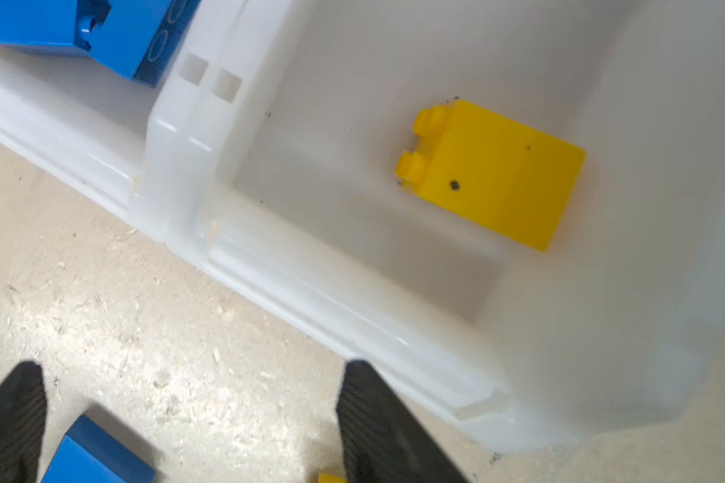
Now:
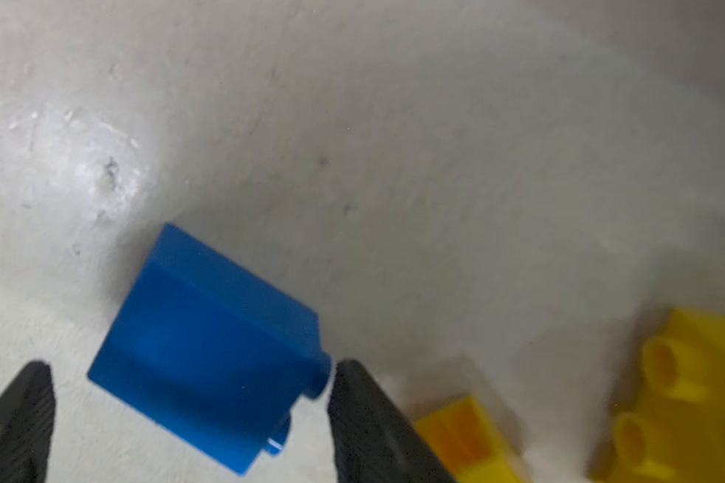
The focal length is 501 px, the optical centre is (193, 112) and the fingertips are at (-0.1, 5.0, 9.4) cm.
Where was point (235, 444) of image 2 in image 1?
out of view
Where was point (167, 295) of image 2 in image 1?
[73, 456]
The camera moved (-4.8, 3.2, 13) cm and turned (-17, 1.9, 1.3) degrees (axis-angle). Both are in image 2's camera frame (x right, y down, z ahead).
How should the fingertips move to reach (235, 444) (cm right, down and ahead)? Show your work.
Match in image 1: out of view, so can't triangulate
Depth by eye ≈ 10.3 cm
Right of the camera ≈ 0.9 cm
Down from the camera ≈ 6.4 cm
Offset = (right, down, depth) − fingertips = (0.9, 6.4, 10.3) − (-0.1, 5.0, 9.4) = (1.0, 1.4, 0.9) cm
If I closed now, would that point be between the fingertips? maybe
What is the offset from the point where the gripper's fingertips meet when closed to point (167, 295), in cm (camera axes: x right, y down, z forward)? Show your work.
Match in image 1: (73, 456)
Lens distortion: small
Without the rotation = (73, 456) rotated by (17, -1.9, -1.3) degrees = (78, 274)
Shift in x = 78 − 167 = -89 px
Pixels from centre = 78 − 193 = -115 px
Depth = (focal length × move right − pixels from centre × move ahead) / shift = (501 × (-4.8) − (-115) × 13) / (-89) = (-2404.8 − (-1495)) / (-89) = -909.8 / (-89) = 10.2 cm
Right of the camera ≈ -0.5 cm
Down from the camera ≈ 3.5 cm
Offset = (right, down, depth) − fingertips = (-0.5, 3.5, 10.2) − (-0.1, 5.0, 9.4) = (-0.4, -1.5, 0.8) cm
If I closed now, would that point be between the fingertips? maybe
